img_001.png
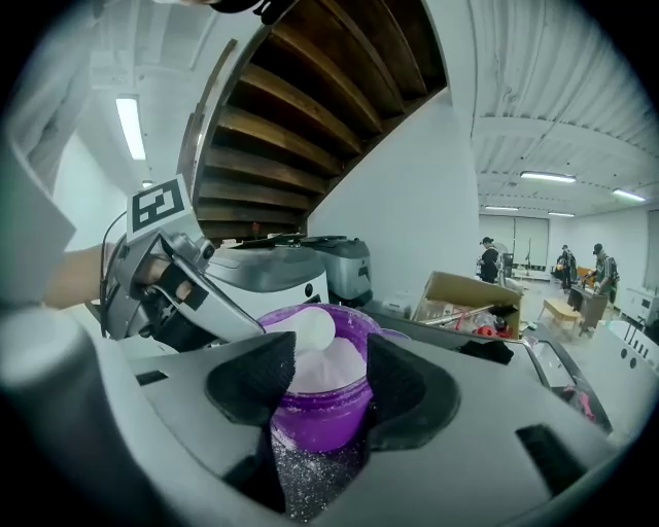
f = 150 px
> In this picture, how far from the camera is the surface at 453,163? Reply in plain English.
Somewhere near 95 cm.
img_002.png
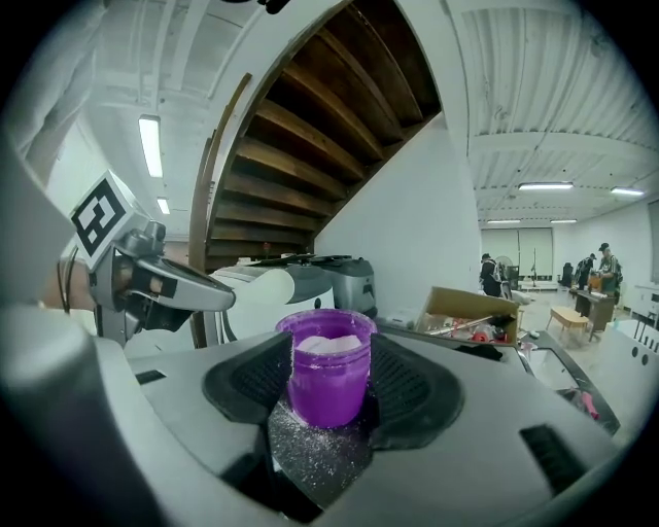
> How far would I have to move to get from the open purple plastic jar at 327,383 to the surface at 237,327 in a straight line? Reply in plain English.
I'd say 51 cm.
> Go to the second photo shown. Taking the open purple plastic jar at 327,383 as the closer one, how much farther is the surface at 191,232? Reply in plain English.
Close to 96 cm.
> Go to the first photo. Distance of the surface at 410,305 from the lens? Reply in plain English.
The camera is 99 cm from the surface at 410,305.
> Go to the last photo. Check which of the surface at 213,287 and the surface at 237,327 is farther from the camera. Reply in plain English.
My answer is the surface at 237,327.
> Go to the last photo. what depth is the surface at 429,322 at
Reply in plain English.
About 82 cm from the camera.
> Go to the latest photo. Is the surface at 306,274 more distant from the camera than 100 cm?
no
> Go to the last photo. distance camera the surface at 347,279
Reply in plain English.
I'd say 113 cm.
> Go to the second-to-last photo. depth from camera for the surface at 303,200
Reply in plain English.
Around 172 cm.
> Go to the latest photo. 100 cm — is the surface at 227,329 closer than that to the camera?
yes
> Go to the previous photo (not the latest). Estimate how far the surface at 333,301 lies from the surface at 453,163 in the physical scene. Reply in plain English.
Just about 147 cm.
